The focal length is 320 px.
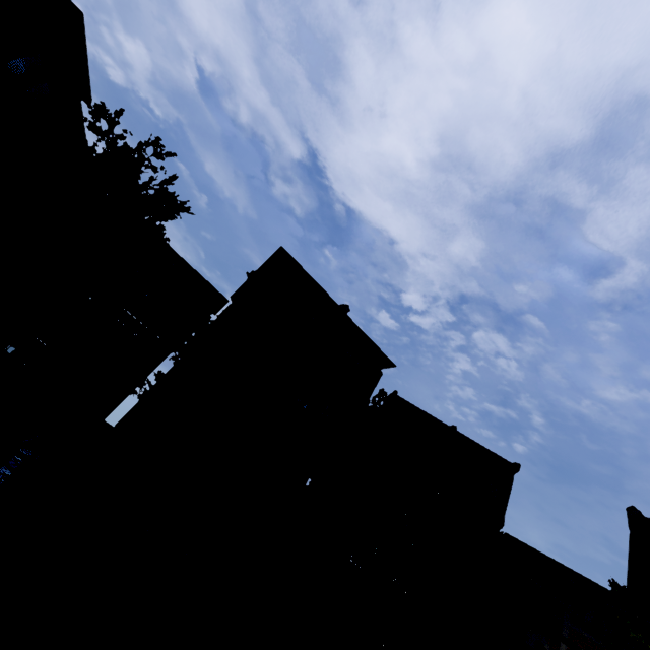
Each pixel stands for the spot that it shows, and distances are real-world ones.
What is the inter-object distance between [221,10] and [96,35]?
28.8 meters

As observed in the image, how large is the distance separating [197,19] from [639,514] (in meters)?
114

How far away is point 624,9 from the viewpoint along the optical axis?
79.2m

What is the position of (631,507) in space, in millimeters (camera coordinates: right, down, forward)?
(20610, 12271, 21875)

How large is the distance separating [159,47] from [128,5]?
849cm

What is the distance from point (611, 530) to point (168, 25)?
6322 inches

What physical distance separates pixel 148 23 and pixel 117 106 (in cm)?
1981

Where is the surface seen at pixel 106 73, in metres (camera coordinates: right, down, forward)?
(-49.62, -56.99, 73.69)

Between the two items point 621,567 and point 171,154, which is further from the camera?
point 621,567

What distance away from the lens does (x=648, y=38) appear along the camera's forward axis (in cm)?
7962

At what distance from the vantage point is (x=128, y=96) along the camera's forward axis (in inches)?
3004

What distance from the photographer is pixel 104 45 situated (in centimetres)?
7244

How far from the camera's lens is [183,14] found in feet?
250

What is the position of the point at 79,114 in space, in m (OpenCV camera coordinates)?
(-16.12, -13.85, 21.36)

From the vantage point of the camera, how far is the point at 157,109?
79250 mm

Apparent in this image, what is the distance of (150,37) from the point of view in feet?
247

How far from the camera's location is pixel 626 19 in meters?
79.8

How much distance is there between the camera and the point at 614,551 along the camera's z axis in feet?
254

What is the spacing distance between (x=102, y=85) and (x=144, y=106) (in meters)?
8.68
